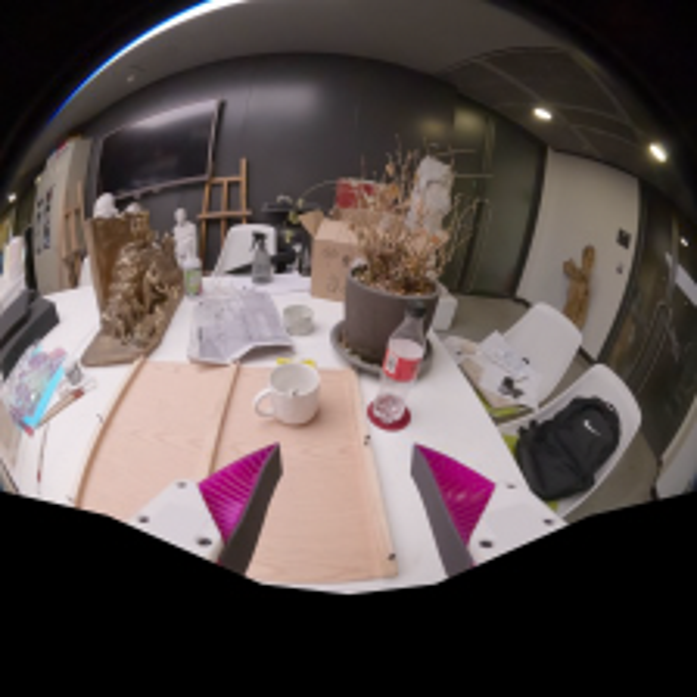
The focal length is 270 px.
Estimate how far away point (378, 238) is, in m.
0.58
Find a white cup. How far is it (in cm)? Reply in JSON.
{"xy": [300, 402], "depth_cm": 43.7}
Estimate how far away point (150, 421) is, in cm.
41.6
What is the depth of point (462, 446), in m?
0.48
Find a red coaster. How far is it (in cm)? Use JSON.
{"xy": [406, 418], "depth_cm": 53.1}
